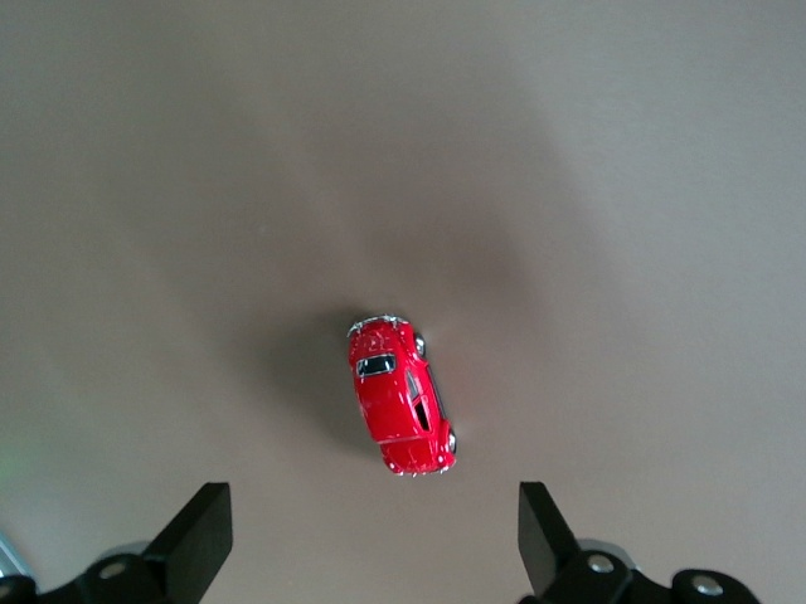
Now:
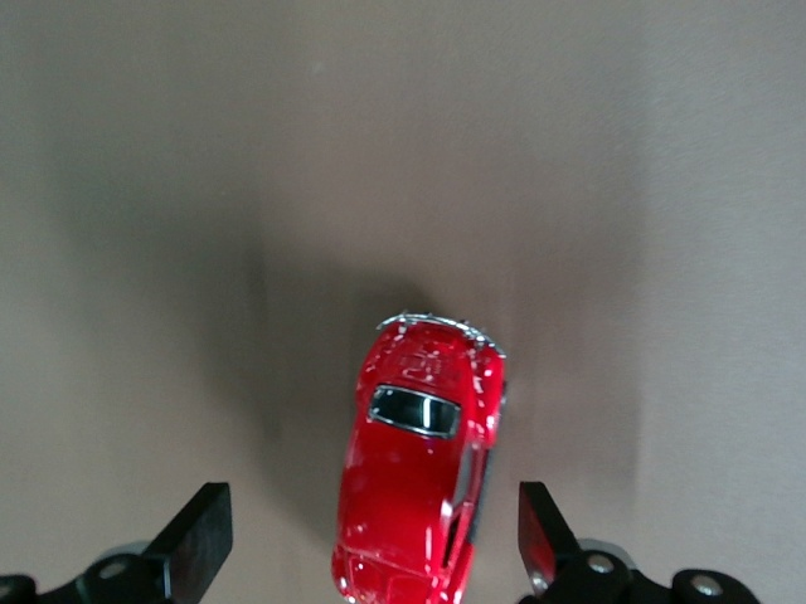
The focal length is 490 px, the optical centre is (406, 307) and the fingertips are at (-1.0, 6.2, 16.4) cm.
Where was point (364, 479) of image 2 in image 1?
[370, 405]
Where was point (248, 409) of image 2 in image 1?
[307, 405]
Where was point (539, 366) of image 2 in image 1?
[431, 319]
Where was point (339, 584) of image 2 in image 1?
[392, 468]
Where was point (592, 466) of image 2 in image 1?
[482, 352]
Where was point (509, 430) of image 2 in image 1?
[433, 354]
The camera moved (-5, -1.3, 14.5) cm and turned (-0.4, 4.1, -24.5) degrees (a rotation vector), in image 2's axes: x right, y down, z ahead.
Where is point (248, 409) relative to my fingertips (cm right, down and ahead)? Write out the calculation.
Same point in image 1: (307, 405)
Lens distortion: small
Without the rotation = (307, 405) rotated by (0.4, -4.1, 24.5) degrees = (239, 345)
Disparity in y = 345 - 409 = -64 px
Pixels from centre = 345 - 307 = 38 px
Depth = (focal length * move down - pixels from centre * move ahead) / disparity = (490 * (-1.3) - 38 * 14.5) / (-64) = (-637 - 551) / (-64) = -1188 / (-64) = 18.6 cm
Right of the camera = (x - centre x) * depth / focal length = (248 - 406) * 18.6 / 490 = -6.0 cm
Down from the camera = (y - centre y) * depth / focal length = (409 - 307) * 18.6 / 490 = 3.9 cm
Offset = (right, down, depth) - fingertips = (-6.0, 3.9, 18.6) - (-1.0, 6.2, 16.4) = (-5.0, -2.3, 2.2) cm
Between the fingers? no
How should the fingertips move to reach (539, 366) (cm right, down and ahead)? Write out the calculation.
Same point in image 1: (431, 319)
Lens distortion: small
Without the rotation = (431, 319) rotated by (0.4, -4.1, 24.5) degrees = (390, 318)
Disparity in x = 390 - 539 = -149 px
Pixels from centre = 390 - 406 = -16 px
Depth = (focal length * move right - pixels from centre * move ahead) / disparity = (490 * (-5) - (-16) * 14.5) / (-149) = (-2450 - (-232)) / (-149) = -2218 / (-149) = 14.9 cm
Right of the camera = (x - centre x) * depth / focal length = (539 - 406) * 14.9 / 490 = 4.0 cm
Down from the camera = (y - centre y) * depth / focal length = (366 - 307) * 14.9 / 490 = 1.8 cm
Offset = (right, down, depth) - fingertips = (4.0, 1.8, 14.9) - (-1.0, 6.2, 16.4) = (5.0, -4.4, -1.5) cm
Between the fingers? no
